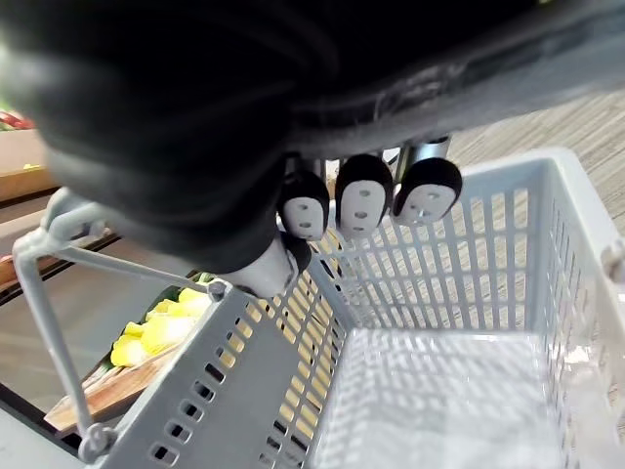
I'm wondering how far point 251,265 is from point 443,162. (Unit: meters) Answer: That's roughly 0.070 meters.
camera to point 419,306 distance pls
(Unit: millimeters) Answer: The camera is 327 millimeters from point 419,306.
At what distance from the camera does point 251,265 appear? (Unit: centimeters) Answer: Roughly 8.5 centimeters.
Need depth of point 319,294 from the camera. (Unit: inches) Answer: It's roughly 14.0 inches from the lens.
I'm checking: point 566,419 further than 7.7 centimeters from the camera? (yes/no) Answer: Yes.
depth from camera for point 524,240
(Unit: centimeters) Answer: Roughly 23.2 centimeters.
